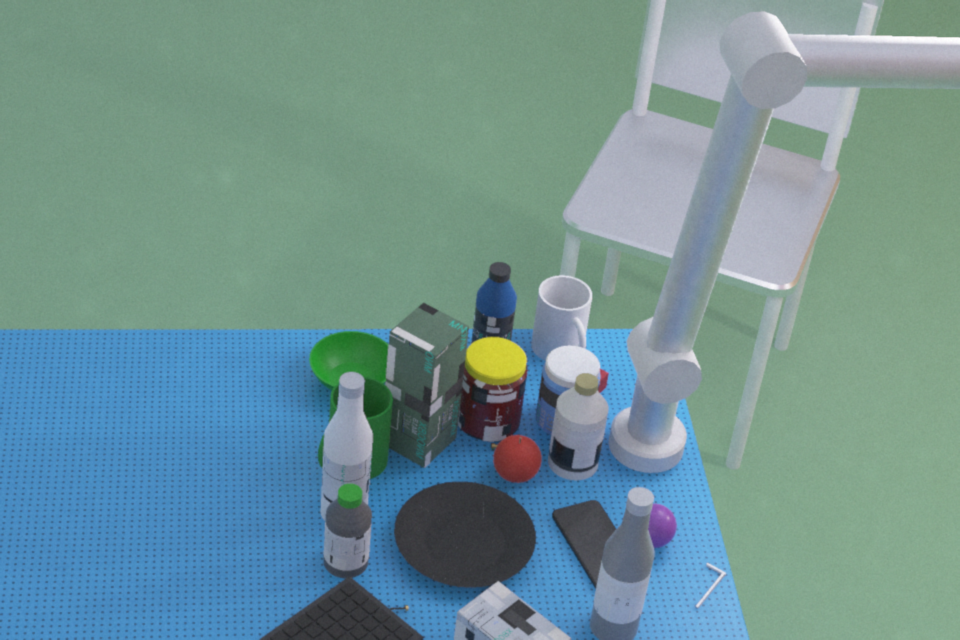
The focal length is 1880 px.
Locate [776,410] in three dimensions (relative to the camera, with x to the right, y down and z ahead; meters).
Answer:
(0.589, 0.180, 3.727)

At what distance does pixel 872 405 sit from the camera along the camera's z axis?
376.4 centimetres

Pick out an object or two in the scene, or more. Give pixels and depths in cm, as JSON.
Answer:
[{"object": "bottle", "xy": [495, 305], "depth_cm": 257.5}]

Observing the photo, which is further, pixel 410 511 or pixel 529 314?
pixel 529 314

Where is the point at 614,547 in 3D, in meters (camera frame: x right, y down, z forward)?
(0.158, 0.267, 2.205)

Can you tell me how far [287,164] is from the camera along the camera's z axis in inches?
165.13

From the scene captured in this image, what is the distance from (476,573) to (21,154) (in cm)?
215.9

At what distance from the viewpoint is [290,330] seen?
2674mm

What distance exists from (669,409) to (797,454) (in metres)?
1.23

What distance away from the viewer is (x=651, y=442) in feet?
8.23

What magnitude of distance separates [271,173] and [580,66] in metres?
0.89

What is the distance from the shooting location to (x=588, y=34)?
471.6 cm

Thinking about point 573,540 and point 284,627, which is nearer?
point 284,627

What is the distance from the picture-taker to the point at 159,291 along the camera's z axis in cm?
383.1

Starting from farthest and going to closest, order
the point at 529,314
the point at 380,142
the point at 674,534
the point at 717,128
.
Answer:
the point at 380,142, the point at 529,314, the point at 674,534, the point at 717,128

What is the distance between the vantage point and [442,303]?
3882 mm

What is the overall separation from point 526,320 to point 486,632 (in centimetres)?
170.7

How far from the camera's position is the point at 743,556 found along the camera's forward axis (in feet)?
11.23
